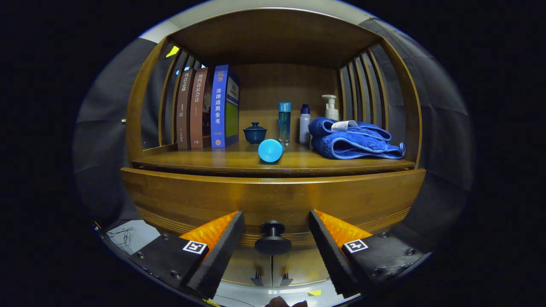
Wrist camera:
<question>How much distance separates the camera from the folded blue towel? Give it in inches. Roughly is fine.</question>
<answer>8 in</answer>
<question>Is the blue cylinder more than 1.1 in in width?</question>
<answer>Yes</answer>
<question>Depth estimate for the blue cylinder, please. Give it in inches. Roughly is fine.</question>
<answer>7 in</answer>
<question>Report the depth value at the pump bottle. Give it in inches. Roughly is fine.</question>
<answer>16 in</answer>
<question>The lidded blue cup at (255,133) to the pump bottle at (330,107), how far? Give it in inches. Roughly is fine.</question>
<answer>10 in</answer>
